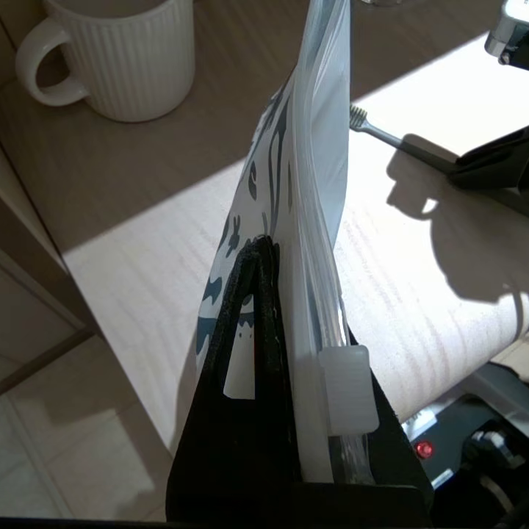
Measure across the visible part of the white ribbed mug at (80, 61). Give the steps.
True size ≈ 11.7 cm
Opposite edges: (15, 61), (195, 61)
Apparent size = 195 - 15 = 180 px
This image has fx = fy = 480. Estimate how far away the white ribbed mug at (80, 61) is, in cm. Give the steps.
Distance from the camera = focal length * true size / apparent size = 480 * 11.7 / 180 = 31.2 cm
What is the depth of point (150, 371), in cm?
29.8
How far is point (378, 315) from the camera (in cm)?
31.5
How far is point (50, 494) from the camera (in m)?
1.022
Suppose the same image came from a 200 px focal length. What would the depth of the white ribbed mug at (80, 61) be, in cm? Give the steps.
Distance from the camera = focal length * true size / apparent size = 200 * 11.7 / 180 = 13.0 cm
